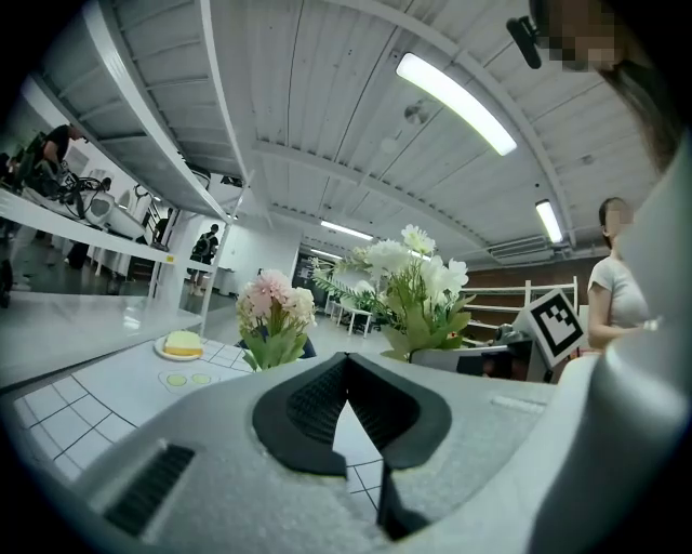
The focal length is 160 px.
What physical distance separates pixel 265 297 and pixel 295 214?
408.8 centimetres

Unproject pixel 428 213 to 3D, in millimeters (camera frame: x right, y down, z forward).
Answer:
(1432, -1047, 2581)

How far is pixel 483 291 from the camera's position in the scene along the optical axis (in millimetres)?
3482

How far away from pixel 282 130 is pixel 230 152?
1221 millimetres

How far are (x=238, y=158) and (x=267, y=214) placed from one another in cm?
308.2

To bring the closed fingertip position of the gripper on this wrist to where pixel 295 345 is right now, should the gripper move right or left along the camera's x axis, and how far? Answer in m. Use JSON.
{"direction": "left", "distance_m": 0.086}

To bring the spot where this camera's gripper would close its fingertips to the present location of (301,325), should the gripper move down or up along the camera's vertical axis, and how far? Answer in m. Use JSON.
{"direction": "down", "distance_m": 0.028}

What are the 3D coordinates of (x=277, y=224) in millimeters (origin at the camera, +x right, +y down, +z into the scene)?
(-1979, -1412, 4379)

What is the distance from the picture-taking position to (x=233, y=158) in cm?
95.6

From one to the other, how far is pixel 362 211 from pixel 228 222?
8.557 feet

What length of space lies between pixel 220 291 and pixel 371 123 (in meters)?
4.986

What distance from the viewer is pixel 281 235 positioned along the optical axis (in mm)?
4408

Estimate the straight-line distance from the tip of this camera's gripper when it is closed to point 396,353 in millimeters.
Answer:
119

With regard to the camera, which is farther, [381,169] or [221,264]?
[221,264]

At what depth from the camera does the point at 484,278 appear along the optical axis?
11.872ft

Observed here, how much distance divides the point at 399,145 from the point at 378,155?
0.925 ft

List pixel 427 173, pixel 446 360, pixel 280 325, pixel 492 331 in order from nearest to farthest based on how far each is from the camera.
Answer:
pixel 446 360 → pixel 280 325 → pixel 427 173 → pixel 492 331

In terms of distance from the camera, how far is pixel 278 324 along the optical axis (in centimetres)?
23.5

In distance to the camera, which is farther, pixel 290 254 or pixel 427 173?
pixel 290 254

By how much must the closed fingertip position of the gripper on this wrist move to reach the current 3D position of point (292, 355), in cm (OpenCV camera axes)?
(-9.1, 7.3, 12.1)

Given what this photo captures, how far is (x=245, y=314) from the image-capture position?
0.232 m

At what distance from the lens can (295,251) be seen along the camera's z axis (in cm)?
448.8

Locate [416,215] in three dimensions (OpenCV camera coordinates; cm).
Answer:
(134.5, -110.8, 289.2)

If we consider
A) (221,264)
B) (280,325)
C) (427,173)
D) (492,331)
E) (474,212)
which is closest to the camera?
(280,325)

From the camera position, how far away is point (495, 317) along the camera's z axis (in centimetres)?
305.6

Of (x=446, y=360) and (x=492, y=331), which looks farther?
(x=492, y=331)

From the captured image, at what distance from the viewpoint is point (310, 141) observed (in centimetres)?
179.9
